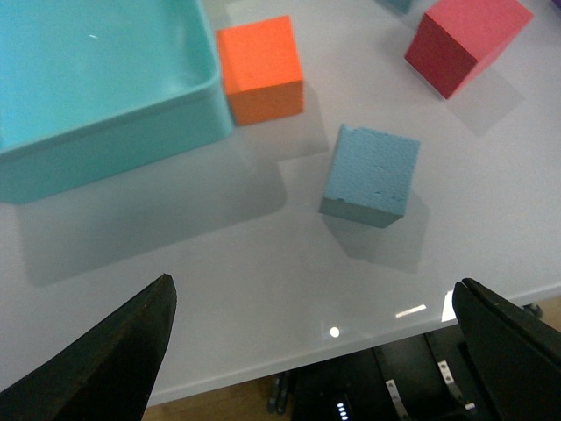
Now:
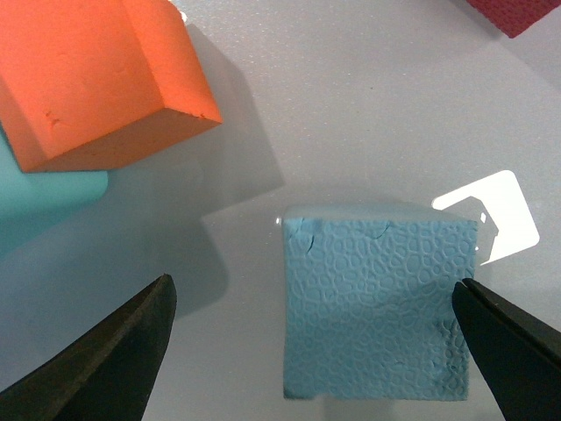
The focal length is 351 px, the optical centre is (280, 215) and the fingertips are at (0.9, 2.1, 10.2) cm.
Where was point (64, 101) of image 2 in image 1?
[256, 70]
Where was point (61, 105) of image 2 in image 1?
[254, 71]
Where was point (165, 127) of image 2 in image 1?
[288, 96]
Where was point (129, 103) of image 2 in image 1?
[286, 75]
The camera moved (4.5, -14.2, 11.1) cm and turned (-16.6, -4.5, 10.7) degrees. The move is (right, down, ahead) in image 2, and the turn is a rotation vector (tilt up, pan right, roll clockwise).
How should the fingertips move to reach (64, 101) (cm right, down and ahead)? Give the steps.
In image 1: (256, 70)
Lens distortion: small
Corrected for the turn = (256, 70) rotated by (16.6, 4.5, -10.7) degrees = (240, -61)
Shift in x = 240 − 64 = 176 px
Pixels from centre = 240 − 280 = -40 px
Depth = (focal length × move right − pixels from centre × move ahead) ÷ shift = (351 × 4.5 − (-40) × 11.1) ÷ 176 = (1579.5 − (-444)) ÷ 176 = 2023.5 ÷ 176 = 11.5 cm
Right of the camera = (x − centre x) × depth ÷ focal length = (64 − 280) × 11.5 ÷ 351 = -7.1 cm
Down from the camera = (y − centre y) × depth ÷ focal length = (101 − 215) × 11.5 ÷ 351 = -3.7 cm
Offset = (right, down, depth) − fingertips = (-7.1, -3.7, 11.5) − (0.9, 2.1, 10.2) = (-8.0, -5.8, 1.3) cm
Would closing now pinch that exact spot? no
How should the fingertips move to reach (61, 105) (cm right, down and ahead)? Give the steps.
In image 1: (254, 71)
Lens distortion: small
Corrected for the turn = (254, 71) rotated by (16.6, 4.5, -10.7) degrees = (238, -59)
Shift in x = 238 − 61 = 177 px
Pixels from centre = 238 − 280 = -42 px
Depth = (focal length × move right − pixels from centre × move ahead) ÷ shift = (351 × 4.5 − (-42) × 11.1) ÷ 177 = (1579.5 − (-466.2)) ÷ 177 = 2045.7 ÷ 177 = 11.6 cm
Right of the camera = (x − centre x) × depth ÷ focal length = (61 − 280) × 11.6 ÷ 351 = -7.2 cm
Down from the camera = (y − centre y) × depth ÷ focal length = (105 − 215) × 11.6 ÷ 351 = -3.6 cm
Offset = (right, down, depth) − fingertips = (-7.2, -3.6, 11.6) − (0.9, 2.1, 10.2) = (-8.1, -5.7, 1.4) cm
Would closing now pinch that exact spot? no
